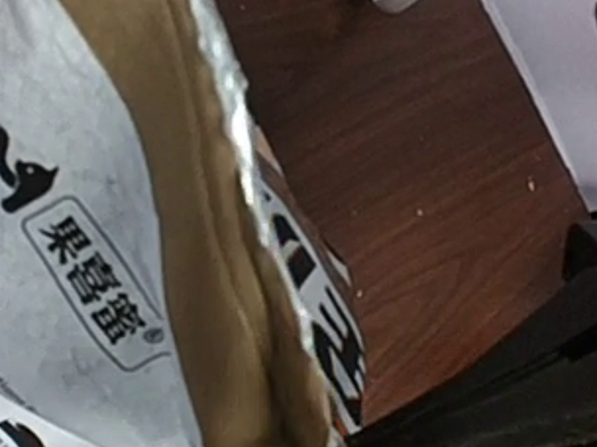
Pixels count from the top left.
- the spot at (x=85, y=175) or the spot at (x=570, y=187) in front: the spot at (x=85, y=175)
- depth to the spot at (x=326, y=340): 20 centimetres
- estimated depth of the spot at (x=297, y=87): 47 centimetres
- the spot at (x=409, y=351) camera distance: 47 centimetres
